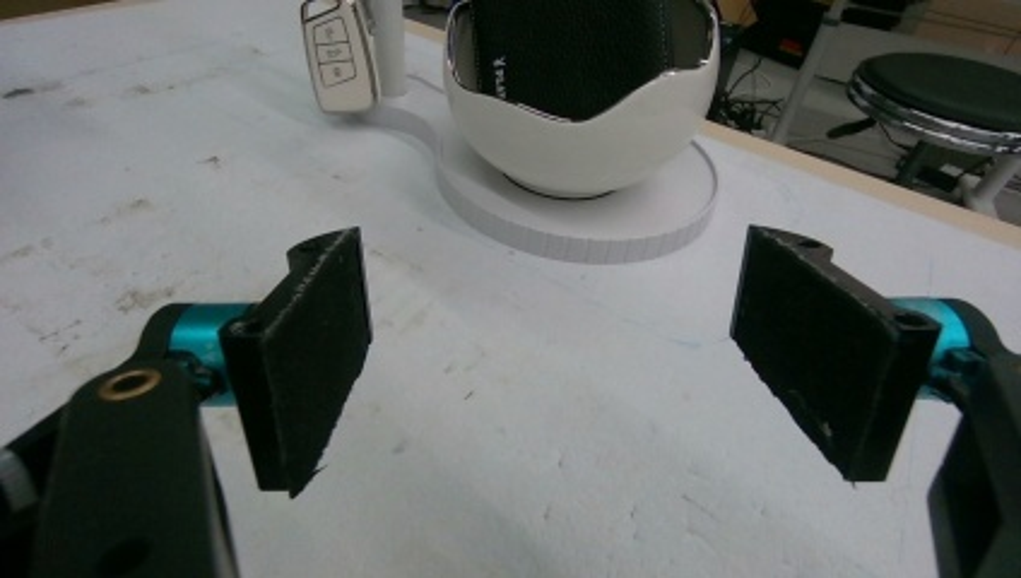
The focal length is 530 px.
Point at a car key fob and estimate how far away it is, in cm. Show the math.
Position in the image: (338, 54)
Edges: (308, 60), (372, 50)
Size in the image = √((372 - 308)² + (60 - 50)²) = 65 px
Physical size ≈ 3.9 cm
Distance = focal length × physical size / size in the image = 530 × 3.9 / 65 = 31.8 cm
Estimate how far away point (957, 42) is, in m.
1.437
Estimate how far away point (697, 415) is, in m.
0.199
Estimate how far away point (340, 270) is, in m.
0.095
